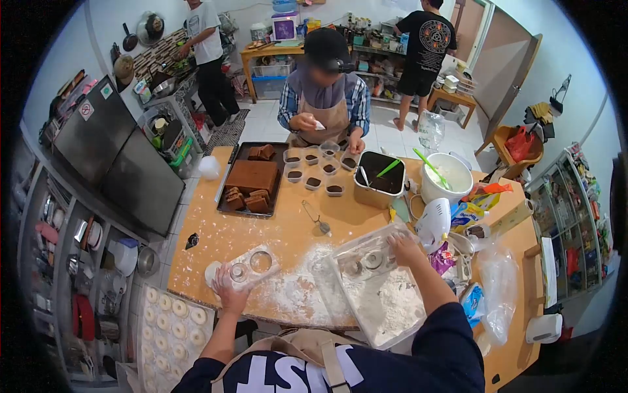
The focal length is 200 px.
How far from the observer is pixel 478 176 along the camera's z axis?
5.627 feet

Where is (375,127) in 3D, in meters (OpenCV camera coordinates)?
(0.609, -0.813, 1.989)

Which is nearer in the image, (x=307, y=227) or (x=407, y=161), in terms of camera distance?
(x=307, y=227)

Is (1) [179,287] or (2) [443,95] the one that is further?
(2) [443,95]

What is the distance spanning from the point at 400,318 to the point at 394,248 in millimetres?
243

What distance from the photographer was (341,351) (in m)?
0.246

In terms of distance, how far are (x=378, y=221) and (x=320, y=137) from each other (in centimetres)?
54.0

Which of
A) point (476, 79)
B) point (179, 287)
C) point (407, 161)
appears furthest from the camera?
point (476, 79)

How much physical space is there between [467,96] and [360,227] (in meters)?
2.506

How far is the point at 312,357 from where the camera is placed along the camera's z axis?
24.2 cm

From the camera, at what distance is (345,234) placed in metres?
0.702

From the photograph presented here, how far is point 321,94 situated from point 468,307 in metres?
1.026

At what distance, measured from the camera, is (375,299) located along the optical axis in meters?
0.579

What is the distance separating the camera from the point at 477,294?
0.516m

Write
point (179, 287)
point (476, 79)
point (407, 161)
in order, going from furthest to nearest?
1. point (476, 79)
2. point (407, 161)
3. point (179, 287)

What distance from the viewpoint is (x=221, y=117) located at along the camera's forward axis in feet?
6.256

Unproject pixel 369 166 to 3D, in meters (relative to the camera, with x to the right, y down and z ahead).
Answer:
(0.205, -0.153, 0.788)

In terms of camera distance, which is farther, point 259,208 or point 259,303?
point 259,208

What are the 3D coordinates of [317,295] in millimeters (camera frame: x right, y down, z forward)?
(-5, 295, 604)

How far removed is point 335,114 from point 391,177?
37.4 centimetres

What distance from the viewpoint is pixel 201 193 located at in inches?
30.62

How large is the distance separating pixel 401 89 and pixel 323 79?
1.598m

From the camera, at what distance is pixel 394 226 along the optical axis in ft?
2.252
